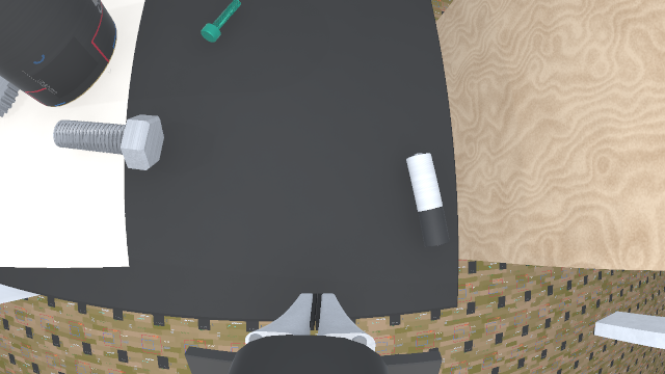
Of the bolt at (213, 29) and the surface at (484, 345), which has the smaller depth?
The bolt at (213, 29)
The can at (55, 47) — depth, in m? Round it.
0.10 metres
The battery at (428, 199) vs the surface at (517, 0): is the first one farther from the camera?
No
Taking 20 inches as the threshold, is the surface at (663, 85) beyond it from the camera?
No
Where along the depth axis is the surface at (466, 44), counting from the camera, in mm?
558 millimetres
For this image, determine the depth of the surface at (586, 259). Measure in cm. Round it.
29 centimetres
